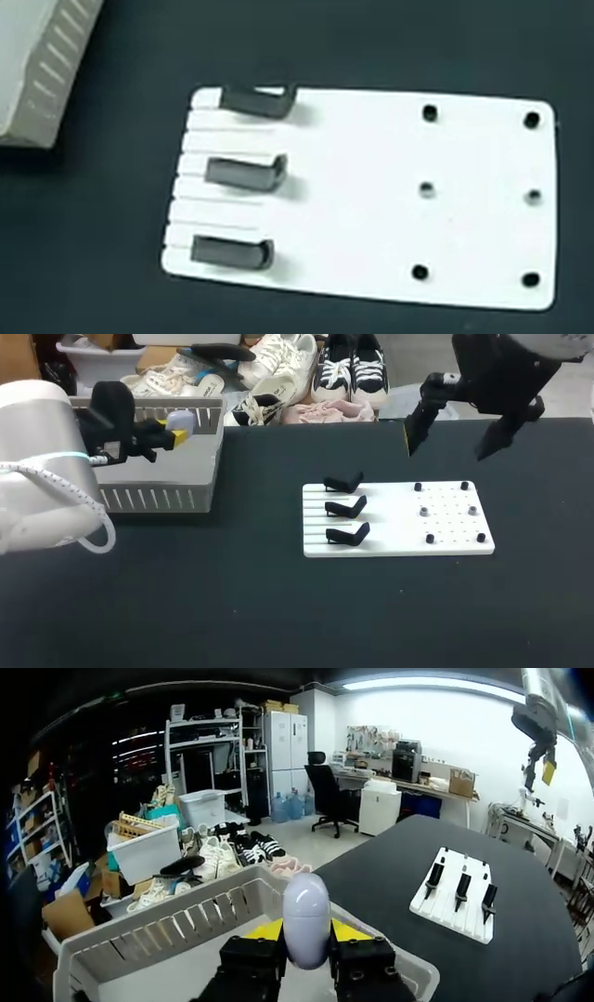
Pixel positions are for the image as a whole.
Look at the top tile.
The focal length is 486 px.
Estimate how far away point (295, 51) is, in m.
0.411
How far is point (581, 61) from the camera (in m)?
0.353
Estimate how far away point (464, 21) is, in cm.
38.4
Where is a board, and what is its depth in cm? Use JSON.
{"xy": [362, 194], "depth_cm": 35.7}
